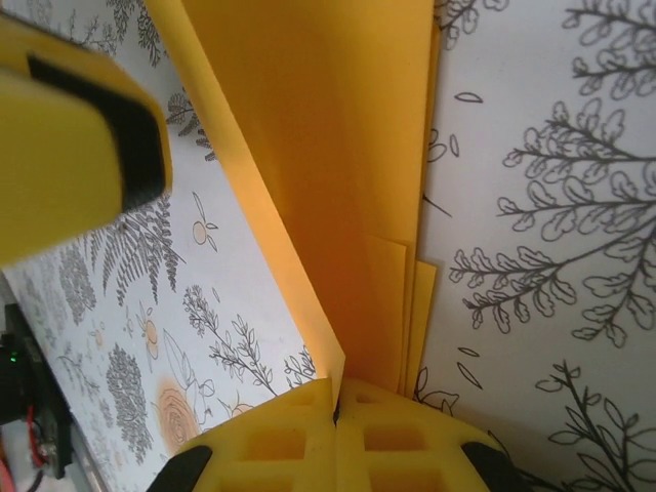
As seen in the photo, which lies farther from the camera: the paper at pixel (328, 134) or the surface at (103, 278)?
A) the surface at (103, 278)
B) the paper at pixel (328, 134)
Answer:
A
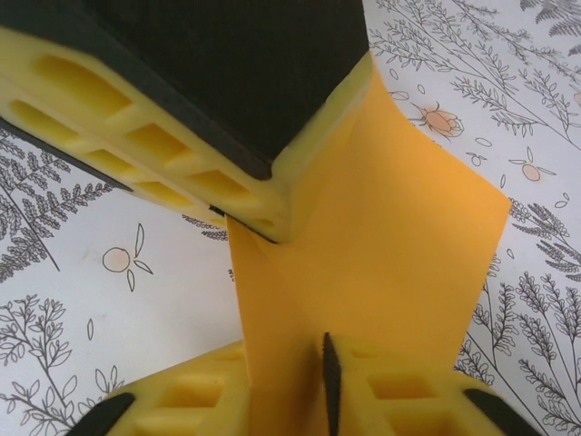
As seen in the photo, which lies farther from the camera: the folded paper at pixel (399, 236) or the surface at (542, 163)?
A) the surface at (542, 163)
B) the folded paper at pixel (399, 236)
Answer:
A
